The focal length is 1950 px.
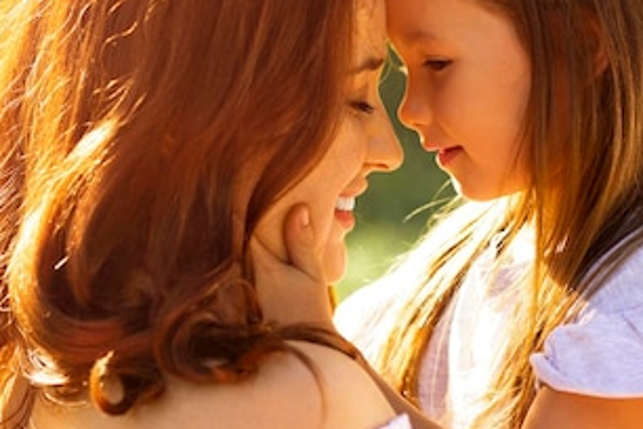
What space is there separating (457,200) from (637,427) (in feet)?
2.76

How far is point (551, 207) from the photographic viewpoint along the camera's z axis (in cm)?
267

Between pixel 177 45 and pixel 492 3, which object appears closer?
pixel 177 45

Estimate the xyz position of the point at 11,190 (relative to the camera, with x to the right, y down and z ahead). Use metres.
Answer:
(-0.38, -0.03, 2.36)

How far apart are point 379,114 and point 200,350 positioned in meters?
0.53

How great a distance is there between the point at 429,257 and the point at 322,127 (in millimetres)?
839

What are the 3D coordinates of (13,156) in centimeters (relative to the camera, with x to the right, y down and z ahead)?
(-38, -7, 238)

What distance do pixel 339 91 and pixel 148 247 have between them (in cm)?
30

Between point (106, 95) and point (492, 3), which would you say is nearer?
point (106, 95)

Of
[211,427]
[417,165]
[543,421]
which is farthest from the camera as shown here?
[417,165]

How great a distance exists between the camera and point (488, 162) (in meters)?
2.71

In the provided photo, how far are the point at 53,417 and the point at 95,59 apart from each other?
0.41m

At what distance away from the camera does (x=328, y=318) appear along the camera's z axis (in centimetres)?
224

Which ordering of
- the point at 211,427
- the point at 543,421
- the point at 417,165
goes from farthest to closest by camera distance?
1. the point at 417,165
2. the point at 543,421
3. the point at 211,427

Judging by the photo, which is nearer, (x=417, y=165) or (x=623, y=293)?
(x=623, y=293)

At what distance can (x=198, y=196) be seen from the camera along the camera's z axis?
2124 mm

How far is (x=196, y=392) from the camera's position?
2.05 m

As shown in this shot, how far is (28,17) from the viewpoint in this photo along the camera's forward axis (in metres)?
2.37

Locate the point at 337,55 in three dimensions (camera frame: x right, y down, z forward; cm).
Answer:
(2, -18, 224)

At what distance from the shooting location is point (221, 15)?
85.1 inches

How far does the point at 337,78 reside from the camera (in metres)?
2.22

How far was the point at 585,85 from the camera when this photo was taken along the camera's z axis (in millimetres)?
2631

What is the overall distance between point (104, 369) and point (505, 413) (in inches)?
30.0
